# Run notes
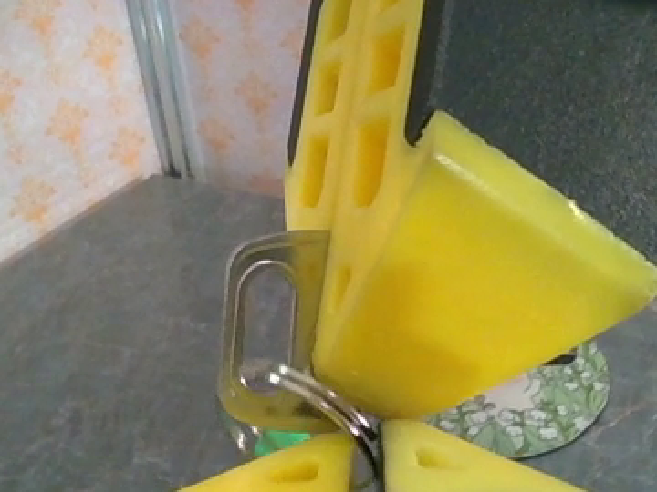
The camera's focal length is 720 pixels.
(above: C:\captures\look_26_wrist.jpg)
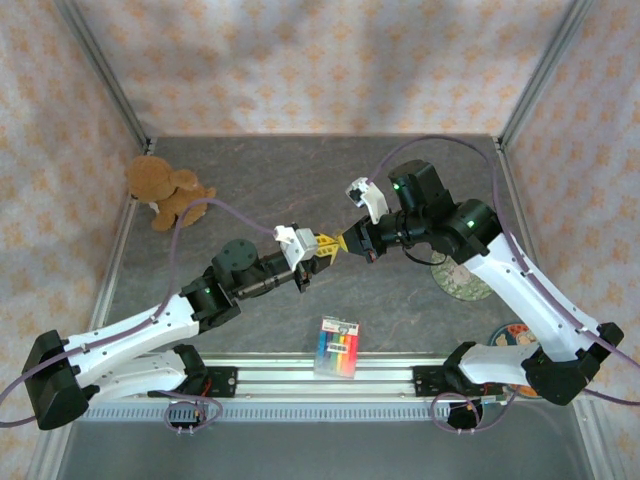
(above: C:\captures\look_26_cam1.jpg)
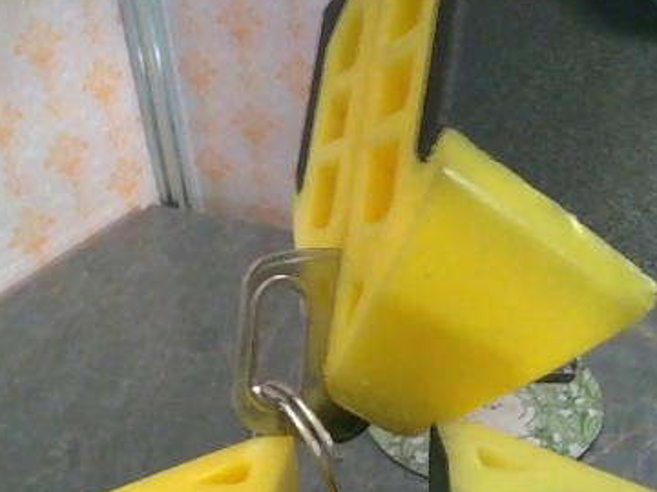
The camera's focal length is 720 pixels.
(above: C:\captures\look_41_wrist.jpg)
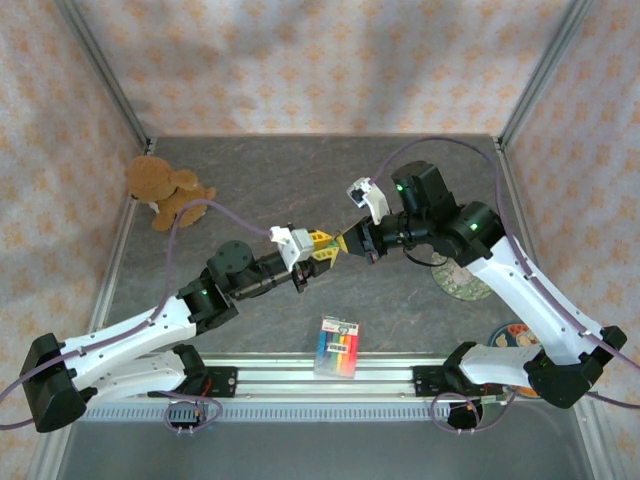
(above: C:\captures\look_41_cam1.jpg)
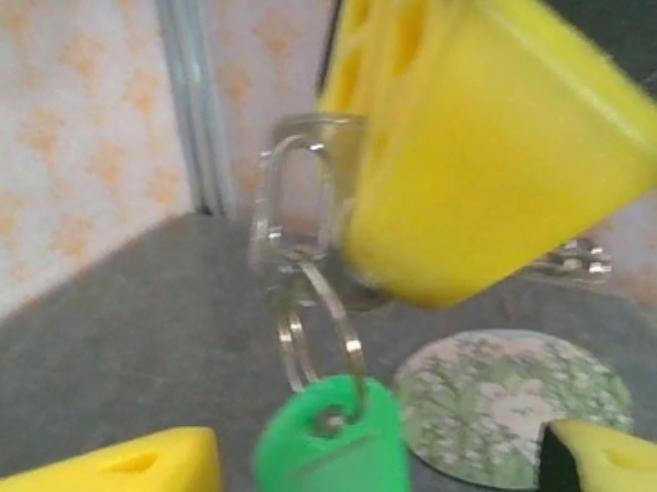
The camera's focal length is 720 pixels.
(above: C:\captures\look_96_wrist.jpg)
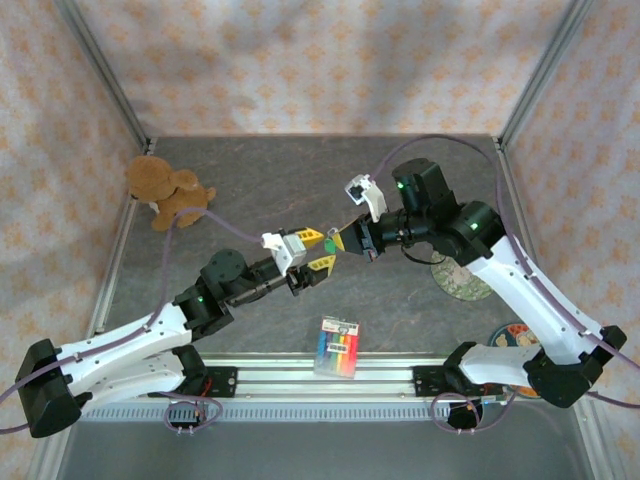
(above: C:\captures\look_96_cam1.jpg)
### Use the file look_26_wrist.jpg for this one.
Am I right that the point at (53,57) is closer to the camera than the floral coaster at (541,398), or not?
No

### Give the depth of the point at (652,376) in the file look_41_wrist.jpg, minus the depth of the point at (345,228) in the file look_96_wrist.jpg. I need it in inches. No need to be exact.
18

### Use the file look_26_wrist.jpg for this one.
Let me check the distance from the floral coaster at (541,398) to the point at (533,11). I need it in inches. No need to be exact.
19

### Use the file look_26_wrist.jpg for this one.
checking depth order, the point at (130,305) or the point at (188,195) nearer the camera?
point at (130,305)

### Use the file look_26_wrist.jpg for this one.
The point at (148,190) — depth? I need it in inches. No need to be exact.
34

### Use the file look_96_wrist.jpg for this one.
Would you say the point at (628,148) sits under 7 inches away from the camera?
Yes

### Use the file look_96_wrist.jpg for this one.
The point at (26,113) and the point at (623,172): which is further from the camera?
point at (26,113)

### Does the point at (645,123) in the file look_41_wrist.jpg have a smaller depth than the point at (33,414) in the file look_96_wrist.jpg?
Yes

